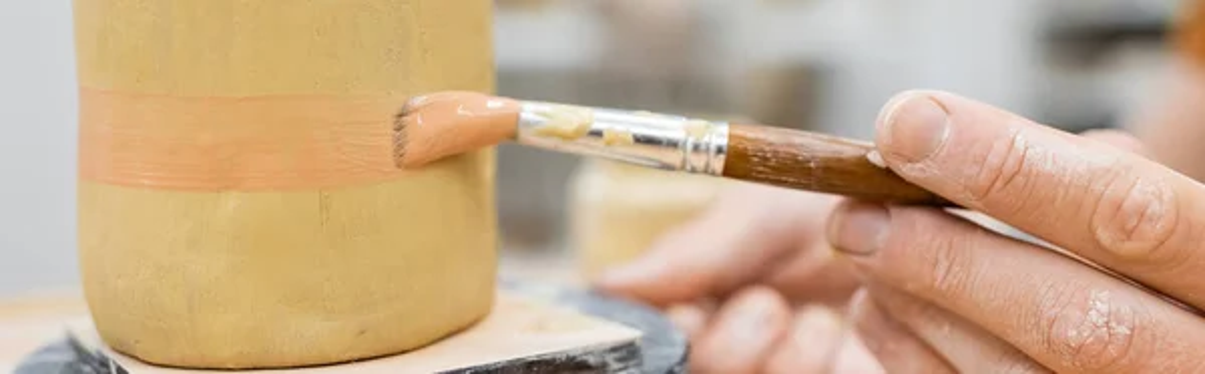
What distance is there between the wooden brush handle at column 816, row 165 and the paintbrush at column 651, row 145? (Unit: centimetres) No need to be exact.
3 centimetres.

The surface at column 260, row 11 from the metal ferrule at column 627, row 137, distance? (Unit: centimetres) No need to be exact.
8 centimetres.

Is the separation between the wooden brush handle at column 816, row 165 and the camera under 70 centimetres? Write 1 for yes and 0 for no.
1

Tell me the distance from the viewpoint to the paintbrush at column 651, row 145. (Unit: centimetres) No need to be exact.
37 centimetres.

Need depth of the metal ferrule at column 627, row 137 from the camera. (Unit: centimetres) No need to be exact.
37 centimetres.

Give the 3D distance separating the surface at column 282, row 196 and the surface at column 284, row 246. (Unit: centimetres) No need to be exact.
1 centimetre.

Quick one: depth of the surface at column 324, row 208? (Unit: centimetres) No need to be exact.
36 centimetres.

